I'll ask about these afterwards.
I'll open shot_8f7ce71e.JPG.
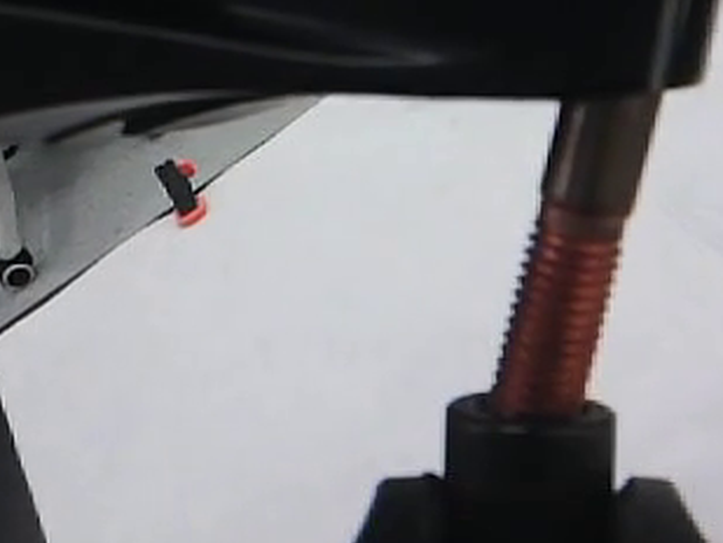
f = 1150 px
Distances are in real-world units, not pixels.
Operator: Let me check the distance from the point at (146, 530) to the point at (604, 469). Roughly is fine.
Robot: 44 cm
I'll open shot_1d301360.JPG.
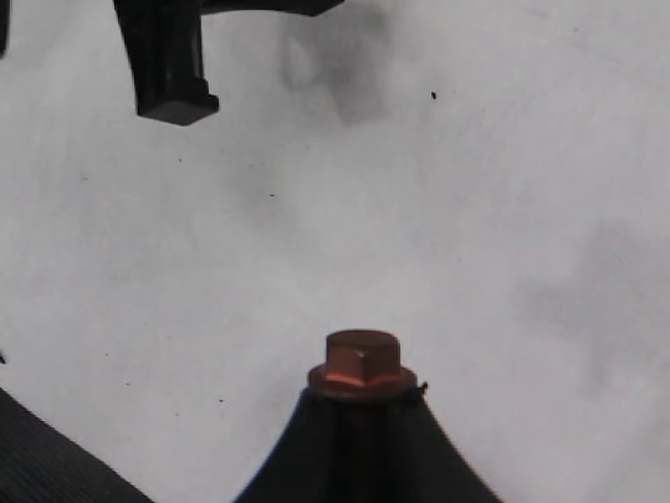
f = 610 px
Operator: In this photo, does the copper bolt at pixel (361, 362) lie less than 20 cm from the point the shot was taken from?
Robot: yes
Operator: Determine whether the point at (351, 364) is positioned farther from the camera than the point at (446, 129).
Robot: no
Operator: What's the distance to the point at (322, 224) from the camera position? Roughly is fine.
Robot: 31 cm
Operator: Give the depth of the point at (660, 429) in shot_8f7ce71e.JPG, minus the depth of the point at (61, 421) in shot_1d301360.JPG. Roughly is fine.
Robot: 10 cm
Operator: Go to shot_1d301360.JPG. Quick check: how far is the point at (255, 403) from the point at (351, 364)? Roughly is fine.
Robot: 22 cm
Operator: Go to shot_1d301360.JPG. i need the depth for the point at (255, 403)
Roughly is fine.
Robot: 31 cm
